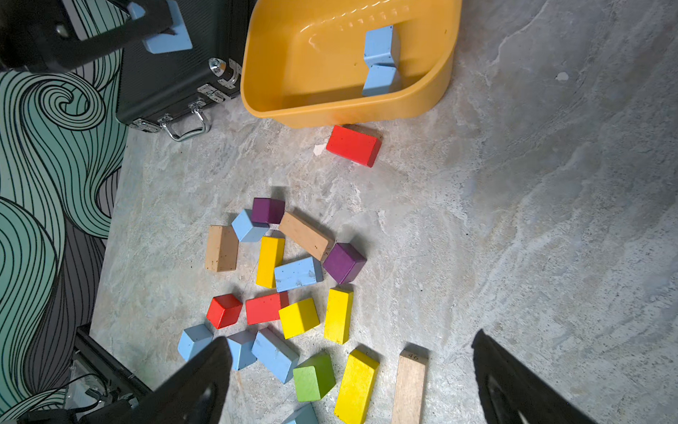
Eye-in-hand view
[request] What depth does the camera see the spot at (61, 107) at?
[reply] about 54.4 cm
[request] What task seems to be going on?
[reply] Putting blocks into a bin
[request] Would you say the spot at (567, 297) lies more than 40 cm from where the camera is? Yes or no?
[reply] no
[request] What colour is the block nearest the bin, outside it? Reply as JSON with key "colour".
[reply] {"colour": "red"}
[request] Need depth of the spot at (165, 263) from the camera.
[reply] about 44.1 cm
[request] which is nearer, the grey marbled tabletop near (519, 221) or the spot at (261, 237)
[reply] the grey marbled tabletop near (519, 221)
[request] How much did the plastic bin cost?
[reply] I can't tell the bin's price from the photo.
